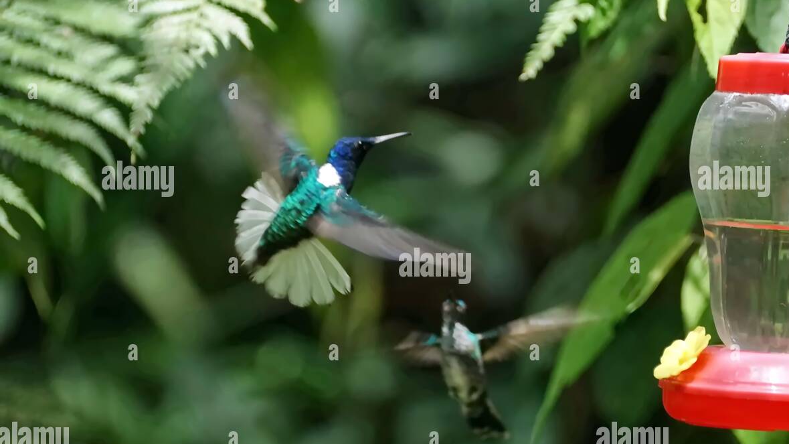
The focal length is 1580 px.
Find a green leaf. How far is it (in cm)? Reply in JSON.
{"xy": [620, 292], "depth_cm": 112.4}
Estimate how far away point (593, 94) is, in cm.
126.3
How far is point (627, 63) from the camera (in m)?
1.222
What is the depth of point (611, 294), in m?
1.118
